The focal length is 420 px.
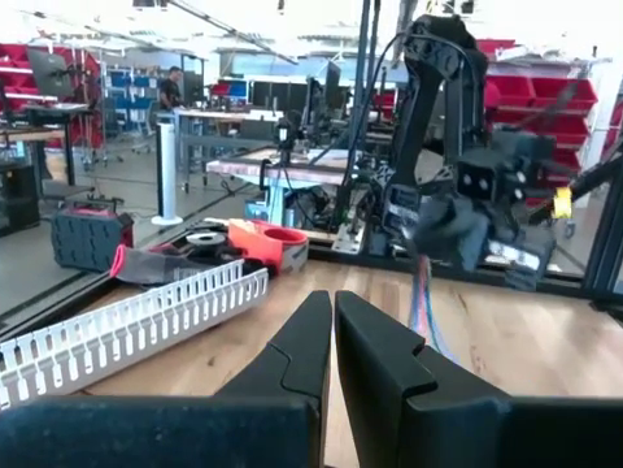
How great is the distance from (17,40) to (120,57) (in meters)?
1.018

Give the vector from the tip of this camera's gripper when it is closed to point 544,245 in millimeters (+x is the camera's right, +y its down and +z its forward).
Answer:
(208, -10, 283)

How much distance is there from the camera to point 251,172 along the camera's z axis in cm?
250.0

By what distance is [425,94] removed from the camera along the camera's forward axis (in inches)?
25.20

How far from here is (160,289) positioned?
1.631 feet

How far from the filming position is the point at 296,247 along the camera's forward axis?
72.0 centimetres

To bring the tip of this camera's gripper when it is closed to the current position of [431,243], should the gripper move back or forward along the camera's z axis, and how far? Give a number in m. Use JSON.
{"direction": "forward", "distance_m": 0.307}

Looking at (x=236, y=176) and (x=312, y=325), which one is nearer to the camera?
(x=312, y=325)

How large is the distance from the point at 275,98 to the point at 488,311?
3.685m

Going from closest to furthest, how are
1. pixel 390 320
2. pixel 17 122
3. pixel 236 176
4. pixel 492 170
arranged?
pixel 390 320
pixel 492 170
pixel 236 176
pixel 17 122

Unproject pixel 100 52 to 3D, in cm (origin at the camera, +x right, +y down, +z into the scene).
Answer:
(-245.2, -210.6, 474.1)

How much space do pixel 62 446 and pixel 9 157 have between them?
449.6 centimetres

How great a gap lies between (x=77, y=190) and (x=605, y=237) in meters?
4.782

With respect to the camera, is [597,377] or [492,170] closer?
[492,170]

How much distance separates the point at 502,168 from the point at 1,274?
3400mm

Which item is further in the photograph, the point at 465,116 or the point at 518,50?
the point at 518,50

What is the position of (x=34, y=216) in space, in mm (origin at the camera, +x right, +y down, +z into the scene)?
(-2573, -163, 3745)

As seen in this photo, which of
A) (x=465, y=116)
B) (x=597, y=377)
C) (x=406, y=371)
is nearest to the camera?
(x=406, y=371)

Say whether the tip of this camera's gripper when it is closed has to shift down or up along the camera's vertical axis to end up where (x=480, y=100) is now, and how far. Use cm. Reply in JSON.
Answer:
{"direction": "up", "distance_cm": 19.7}

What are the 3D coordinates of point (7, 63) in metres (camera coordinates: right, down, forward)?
(-3.137, -1.762, 4.139)

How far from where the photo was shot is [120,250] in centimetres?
63.5

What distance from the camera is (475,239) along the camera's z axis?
1.392 feet

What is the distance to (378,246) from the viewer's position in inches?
30.57

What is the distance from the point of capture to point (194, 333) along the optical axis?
0.492m

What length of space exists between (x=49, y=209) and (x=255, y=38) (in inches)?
106.31

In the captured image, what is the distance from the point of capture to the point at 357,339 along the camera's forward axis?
80 millimetres

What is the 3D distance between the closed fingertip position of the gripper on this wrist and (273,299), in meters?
0.518
